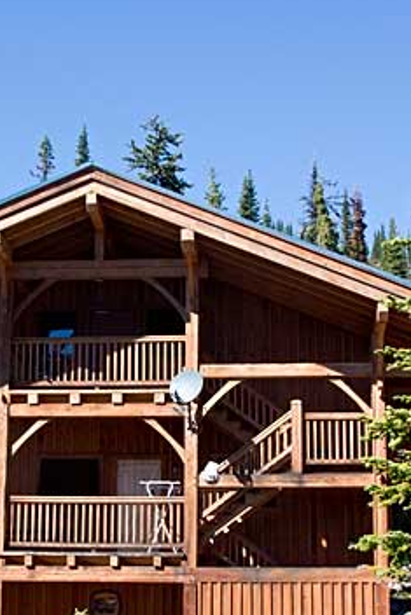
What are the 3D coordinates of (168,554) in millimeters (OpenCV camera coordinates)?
(-624, 4233, 22047)

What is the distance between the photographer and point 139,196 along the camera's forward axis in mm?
22812

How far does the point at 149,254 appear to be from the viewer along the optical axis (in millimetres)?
25129

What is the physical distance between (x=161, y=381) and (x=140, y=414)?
71cm

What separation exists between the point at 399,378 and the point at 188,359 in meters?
3.92

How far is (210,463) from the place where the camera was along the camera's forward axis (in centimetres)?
2221

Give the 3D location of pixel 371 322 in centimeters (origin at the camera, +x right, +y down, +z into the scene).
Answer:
(292, 27, 2316)

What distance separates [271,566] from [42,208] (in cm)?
745

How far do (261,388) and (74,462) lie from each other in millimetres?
3922

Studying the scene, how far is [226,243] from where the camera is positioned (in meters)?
22.4

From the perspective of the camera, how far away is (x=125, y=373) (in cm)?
2321

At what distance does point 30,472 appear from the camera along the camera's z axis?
24750mm

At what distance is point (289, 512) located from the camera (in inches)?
939

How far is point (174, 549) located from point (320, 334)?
4.99 meters

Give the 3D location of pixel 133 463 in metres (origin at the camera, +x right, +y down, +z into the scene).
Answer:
(-1.37, 2.99, 24.67)

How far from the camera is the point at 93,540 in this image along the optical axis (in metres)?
22.5

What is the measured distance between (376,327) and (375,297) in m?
0.88

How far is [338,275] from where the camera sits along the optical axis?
72.1 ft
